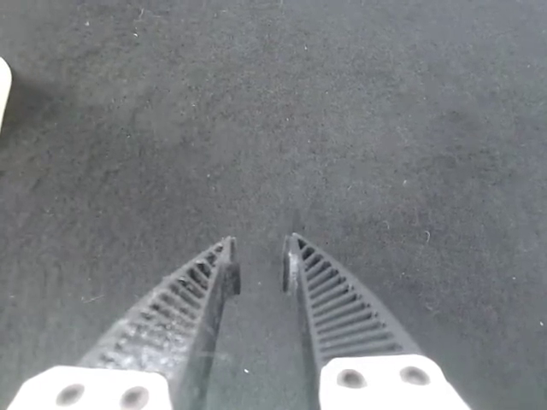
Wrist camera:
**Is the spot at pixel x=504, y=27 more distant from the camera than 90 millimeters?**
Yes

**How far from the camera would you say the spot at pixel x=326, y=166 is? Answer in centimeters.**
Approx. 18.5 centimeters

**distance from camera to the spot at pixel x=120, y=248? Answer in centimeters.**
Approx. 17.3 centimeters

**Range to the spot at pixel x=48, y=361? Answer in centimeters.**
Approx. 15.8 centimeters

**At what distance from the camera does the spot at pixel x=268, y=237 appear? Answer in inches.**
Approx. 6.8 inches

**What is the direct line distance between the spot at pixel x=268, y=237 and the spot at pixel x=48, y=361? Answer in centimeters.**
Approx. 10.3 centimeters

